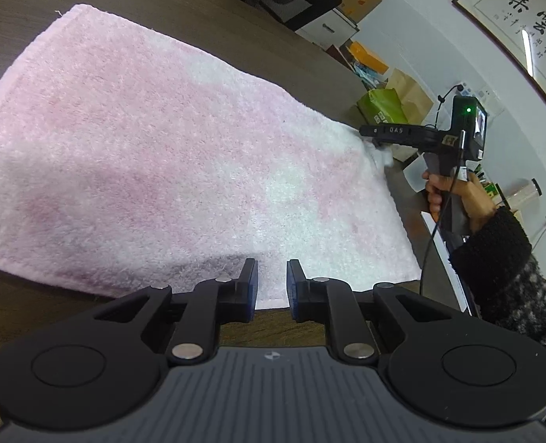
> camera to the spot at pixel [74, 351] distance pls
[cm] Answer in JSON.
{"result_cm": 5.2}
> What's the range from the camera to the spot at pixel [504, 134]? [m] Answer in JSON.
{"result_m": 1.068}
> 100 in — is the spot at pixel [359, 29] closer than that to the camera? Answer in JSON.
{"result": true}
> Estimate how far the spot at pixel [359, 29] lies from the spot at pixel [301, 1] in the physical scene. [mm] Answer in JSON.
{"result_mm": 1175}
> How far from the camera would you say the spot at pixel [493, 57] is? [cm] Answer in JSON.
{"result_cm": 105.2}
